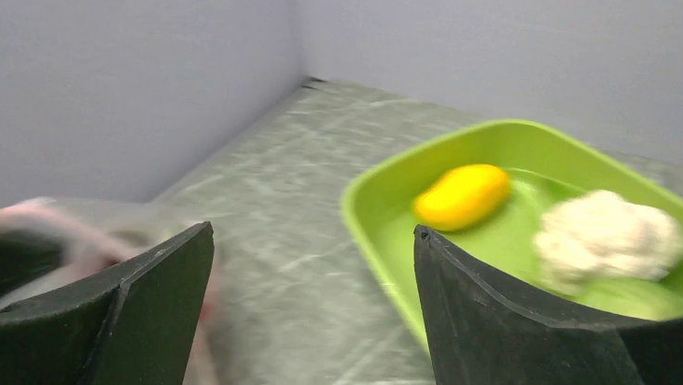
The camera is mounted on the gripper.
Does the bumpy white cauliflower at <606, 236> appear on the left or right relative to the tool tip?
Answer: right
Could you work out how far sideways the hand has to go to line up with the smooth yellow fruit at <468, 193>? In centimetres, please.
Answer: right 16.6 centimetres
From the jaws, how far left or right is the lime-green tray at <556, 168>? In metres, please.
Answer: right 0.273 metres
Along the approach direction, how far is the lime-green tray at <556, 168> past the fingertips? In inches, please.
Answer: 9.2 inches
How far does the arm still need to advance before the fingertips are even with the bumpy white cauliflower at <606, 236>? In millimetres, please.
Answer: 110 millimetres
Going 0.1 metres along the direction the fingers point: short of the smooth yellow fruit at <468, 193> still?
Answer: yes
